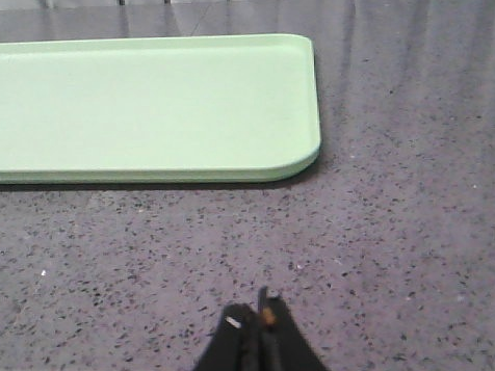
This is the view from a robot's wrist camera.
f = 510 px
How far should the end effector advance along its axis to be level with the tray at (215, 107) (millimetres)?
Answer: 283 millimetres forward.
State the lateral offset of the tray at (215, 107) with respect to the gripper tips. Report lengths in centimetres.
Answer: That's 2.8 centimetres to the left.
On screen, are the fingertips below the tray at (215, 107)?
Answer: Yes.
